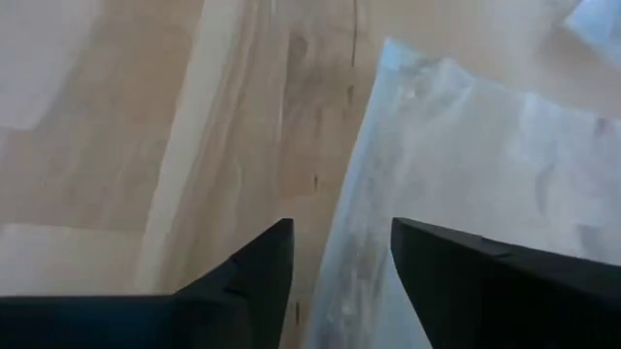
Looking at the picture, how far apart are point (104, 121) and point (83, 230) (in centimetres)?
4.2

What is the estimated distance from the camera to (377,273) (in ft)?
0.37

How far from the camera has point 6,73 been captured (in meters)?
0.12

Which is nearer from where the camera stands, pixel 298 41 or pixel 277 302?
pixel 277 302

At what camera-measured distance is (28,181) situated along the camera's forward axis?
10.6 centimetres

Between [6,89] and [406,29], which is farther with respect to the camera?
[406,29]

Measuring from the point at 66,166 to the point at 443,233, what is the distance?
12.7 cm

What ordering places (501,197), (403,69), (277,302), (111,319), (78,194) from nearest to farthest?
(111,319) → (277,302) → (78,194) → (501,197) → (403,69)

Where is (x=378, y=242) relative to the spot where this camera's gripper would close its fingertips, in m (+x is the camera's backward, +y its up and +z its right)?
(-0.009, -0.006, 0.014)

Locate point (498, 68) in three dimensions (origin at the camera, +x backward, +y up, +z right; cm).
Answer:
(-16.7, 5.8, 9.9)

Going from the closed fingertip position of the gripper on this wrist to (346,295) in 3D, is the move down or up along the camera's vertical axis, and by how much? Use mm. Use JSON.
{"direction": "down", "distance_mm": 22}

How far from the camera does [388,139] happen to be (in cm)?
13.7

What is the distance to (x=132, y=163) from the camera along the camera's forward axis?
0.11 m

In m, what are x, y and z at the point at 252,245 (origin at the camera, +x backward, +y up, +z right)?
(-0.079, -0.017, -0.015)

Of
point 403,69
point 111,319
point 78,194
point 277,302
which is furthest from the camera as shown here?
point 403,69

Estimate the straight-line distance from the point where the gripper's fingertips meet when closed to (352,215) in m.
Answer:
0.01

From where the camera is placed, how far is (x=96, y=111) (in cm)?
12.0

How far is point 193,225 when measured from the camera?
10.9 centimetres

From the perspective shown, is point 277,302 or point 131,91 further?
point 131,91

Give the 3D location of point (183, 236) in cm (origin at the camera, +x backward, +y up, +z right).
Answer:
(-10.7, -2.0, -4.4)

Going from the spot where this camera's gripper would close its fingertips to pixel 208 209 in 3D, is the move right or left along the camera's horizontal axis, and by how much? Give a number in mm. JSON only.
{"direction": "left", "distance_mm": 48}

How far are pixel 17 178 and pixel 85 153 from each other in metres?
0.02

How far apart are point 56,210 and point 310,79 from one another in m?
0.11

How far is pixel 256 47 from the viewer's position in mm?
145

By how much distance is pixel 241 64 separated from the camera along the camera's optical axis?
14.0cm

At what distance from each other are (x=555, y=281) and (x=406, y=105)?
0.11 metres
